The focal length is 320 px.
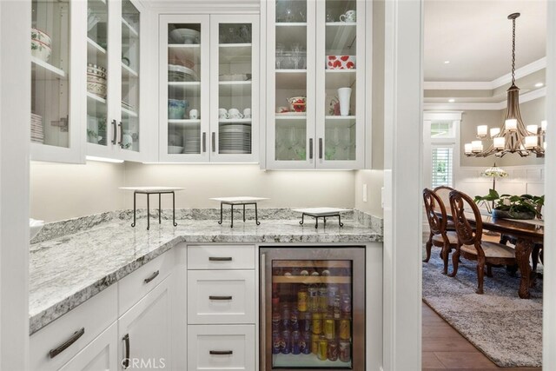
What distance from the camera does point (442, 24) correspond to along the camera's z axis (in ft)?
12.1

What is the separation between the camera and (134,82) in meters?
2.12

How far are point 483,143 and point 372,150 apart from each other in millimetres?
5443

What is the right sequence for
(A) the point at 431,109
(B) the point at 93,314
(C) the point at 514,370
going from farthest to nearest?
(A) the point at 431,109 → (C) the point at 514,370 → (B) the point at 93,314

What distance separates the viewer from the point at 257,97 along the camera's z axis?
229 cm

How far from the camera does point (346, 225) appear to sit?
2.20m

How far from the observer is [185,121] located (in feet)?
7.51

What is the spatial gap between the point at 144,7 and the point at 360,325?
98.4 inches

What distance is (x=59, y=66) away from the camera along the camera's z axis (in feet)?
4.47

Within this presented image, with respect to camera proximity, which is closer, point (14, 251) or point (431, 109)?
point (14, 251)

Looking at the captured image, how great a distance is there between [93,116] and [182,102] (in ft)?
2.39

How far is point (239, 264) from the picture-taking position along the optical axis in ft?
6.06

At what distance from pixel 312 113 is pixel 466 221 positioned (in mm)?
2370

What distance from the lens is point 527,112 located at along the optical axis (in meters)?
5.61

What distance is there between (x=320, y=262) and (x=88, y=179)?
1564 millimetres

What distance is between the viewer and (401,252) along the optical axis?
5.41ft

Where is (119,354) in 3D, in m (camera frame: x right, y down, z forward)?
(-0.59, 0.63, 1.19)

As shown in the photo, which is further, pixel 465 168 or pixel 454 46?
pixel 465 168

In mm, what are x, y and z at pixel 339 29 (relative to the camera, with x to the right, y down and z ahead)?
(419, -1071, 2174)

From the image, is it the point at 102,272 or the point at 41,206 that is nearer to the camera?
the point at 102,272

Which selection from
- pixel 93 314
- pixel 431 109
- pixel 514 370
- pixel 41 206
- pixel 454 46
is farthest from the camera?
pixel 431 109

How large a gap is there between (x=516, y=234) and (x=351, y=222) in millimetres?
1841

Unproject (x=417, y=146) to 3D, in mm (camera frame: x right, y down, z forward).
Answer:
(716, -201, 1630)
